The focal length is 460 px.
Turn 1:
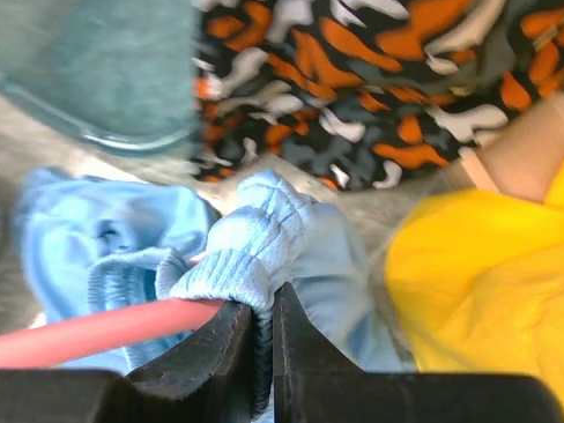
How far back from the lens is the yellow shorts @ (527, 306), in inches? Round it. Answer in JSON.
{"estimate_in": 8}
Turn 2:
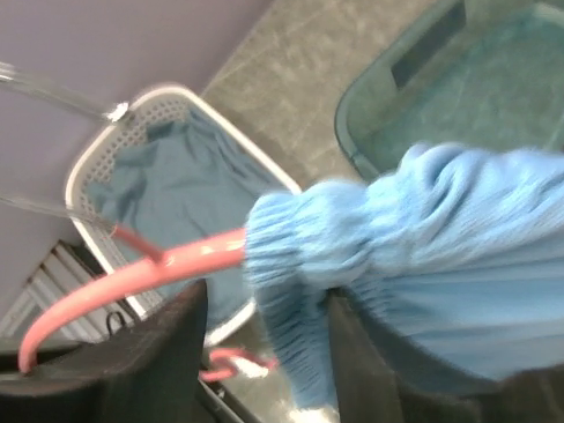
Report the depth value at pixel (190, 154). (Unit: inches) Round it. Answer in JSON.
{"estimate_in": 26}
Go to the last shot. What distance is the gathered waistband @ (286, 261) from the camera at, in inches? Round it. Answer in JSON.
{"estimate_in": 5}
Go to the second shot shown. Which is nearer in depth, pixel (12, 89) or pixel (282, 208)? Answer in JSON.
{"estimate": "pixel (282, 208)"}
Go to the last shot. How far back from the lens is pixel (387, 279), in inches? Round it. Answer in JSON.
{"estimate_in": 5}
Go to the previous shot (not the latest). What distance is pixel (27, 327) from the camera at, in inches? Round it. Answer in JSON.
{"estimate_in": 17}
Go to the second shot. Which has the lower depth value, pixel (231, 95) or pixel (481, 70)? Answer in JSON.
{"estimate": "pixel (481, 70)"}
